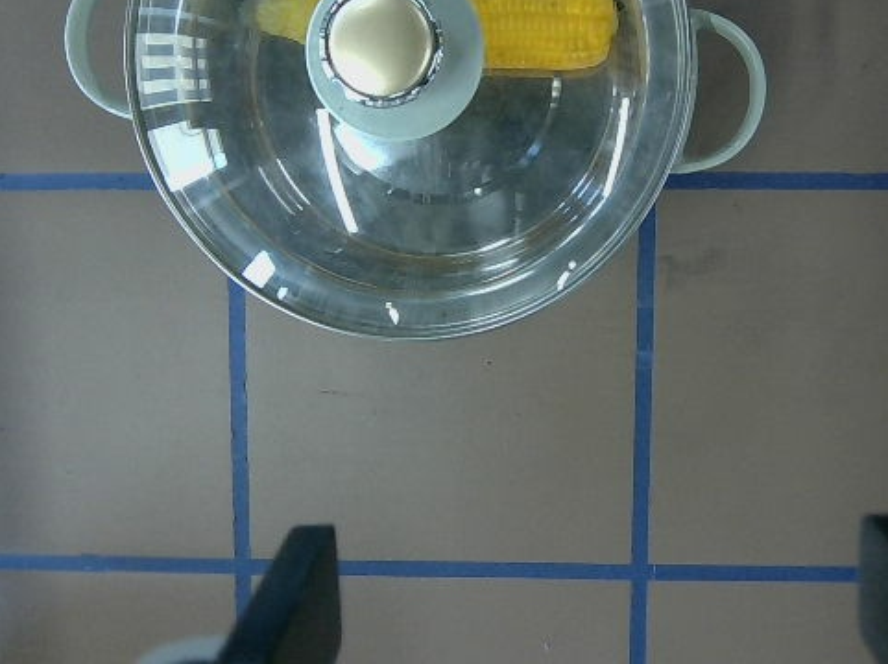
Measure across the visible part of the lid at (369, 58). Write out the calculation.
Physical size ≈ 24.2 cm
Edge pixels: (128, 58), (695, 58)
Size in pixels = 695 - 128 = 567 px
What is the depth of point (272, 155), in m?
0.433
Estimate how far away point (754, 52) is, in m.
0.369
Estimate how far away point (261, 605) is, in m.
0.118
